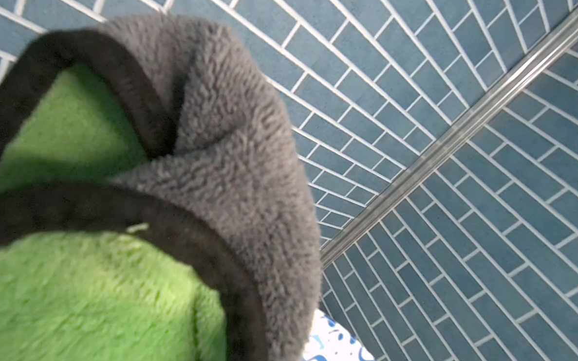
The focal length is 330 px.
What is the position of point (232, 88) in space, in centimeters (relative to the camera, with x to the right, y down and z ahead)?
(-1.3, -1.8, 7.0)

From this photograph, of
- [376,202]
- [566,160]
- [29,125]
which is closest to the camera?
[29,125]

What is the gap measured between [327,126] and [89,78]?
1.768 ft

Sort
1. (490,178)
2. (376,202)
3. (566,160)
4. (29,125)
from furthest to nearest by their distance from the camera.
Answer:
1. (376,202)
2. (490,178)
3. (566,160)
4. (29,125)

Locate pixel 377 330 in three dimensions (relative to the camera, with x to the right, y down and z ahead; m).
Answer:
(0.195, 0.323, 0.780)

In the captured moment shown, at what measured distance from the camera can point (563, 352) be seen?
600 millimetres

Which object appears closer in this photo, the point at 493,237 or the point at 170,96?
the point at 170,96

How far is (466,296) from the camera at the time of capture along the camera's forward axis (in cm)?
69.6

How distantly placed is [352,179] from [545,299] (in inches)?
14.60

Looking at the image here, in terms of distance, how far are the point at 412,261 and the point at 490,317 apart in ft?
0.528

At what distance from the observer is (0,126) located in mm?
57

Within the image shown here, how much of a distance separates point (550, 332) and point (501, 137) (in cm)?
33.5

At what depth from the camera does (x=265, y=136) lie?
0.071 m

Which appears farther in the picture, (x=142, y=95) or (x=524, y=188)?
(x=524, y=188)

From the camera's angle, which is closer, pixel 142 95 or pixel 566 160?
pixel 142 95

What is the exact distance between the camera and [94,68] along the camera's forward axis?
61 millimetres

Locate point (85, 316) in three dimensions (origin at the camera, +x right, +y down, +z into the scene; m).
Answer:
(-0.038, 0.024, 0.056)

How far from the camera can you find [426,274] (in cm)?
74.8

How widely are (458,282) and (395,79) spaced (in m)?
0.404

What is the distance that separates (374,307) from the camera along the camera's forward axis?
795 millimetres

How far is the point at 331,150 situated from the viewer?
0.636 metres

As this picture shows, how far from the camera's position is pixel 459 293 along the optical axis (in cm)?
70.4

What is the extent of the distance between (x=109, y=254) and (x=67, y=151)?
0.024m
